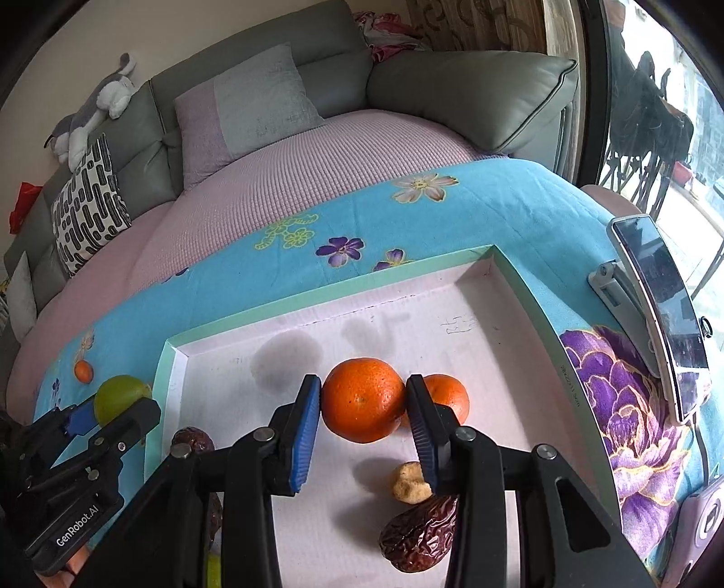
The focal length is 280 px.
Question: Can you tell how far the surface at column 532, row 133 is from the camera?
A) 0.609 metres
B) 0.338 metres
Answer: B

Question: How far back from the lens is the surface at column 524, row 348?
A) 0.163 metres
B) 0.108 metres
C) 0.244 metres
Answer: A

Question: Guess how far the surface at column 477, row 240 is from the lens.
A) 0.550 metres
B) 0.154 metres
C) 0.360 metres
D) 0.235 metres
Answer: D

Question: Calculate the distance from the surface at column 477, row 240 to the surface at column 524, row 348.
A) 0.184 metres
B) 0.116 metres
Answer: B

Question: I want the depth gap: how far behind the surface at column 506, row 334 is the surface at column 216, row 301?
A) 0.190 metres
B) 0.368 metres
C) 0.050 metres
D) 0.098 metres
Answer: D

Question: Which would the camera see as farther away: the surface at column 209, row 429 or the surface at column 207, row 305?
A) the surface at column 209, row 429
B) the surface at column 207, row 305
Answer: B

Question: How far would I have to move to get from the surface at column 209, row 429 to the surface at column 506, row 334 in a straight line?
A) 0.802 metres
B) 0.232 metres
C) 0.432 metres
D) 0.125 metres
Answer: B

